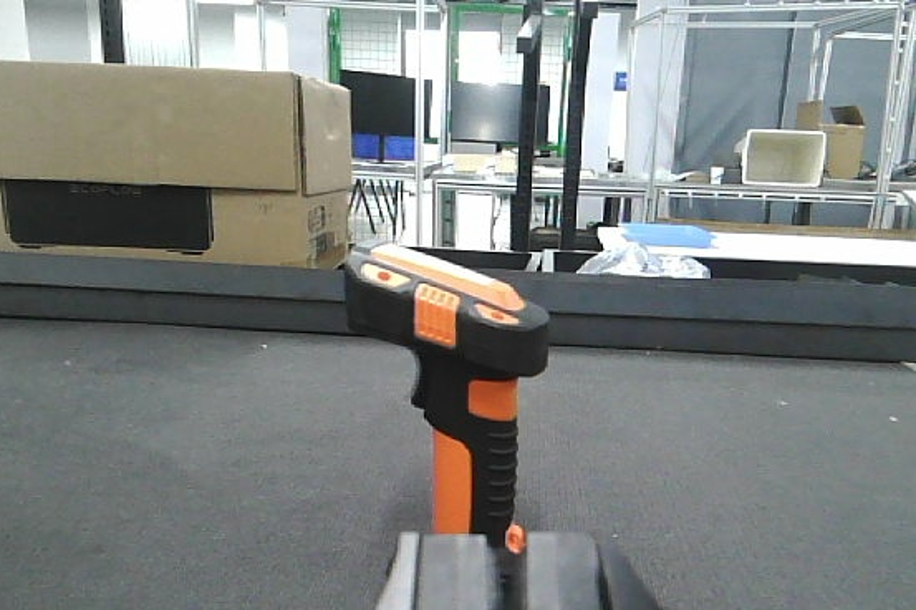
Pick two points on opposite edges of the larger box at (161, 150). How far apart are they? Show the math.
Actual size ≈ 22.0 cm
Opposite edges: (156, 257), (165, 69)
Size in pixels = √((165 − 156)² + (257 − 69)²) = 188 px
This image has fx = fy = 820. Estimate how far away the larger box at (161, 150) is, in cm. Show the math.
Distance from the camera = focal length × actual size ÷ size in pixels = 820 × 22.0 ÷ 188 = 96.0 cm
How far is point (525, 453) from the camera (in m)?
0.65
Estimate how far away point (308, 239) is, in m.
1.02
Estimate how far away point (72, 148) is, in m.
0.97
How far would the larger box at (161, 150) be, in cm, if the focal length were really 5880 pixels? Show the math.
Distance from the camera = focal length × actual size ÷ size in pixels = 5880 × 22.0 ÷ 188 = 688.1 cm
